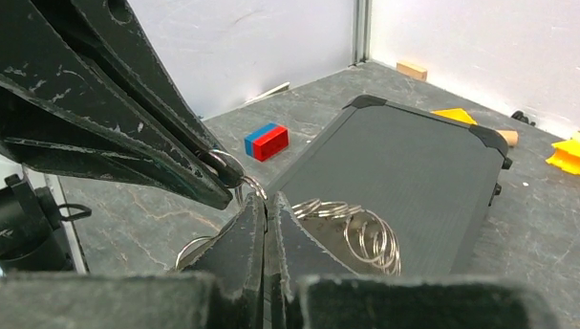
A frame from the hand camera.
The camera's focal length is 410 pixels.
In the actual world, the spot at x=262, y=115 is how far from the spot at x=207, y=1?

Somewhere around 235 millimetres.

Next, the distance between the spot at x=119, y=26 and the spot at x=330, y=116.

That's roughly 667 millimetres.

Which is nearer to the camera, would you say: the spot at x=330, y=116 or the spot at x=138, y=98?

That's the spot at x=138, y=98.

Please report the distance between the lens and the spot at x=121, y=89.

Roughly 119 millimetres.

